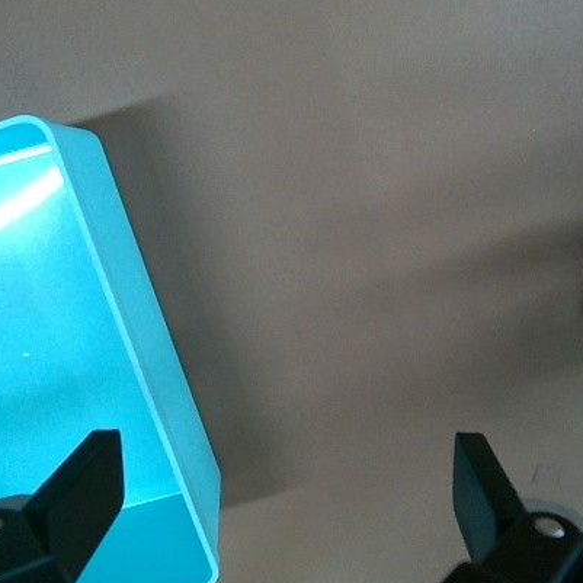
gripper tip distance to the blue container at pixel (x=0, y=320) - 350 mm
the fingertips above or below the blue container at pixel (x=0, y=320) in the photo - below
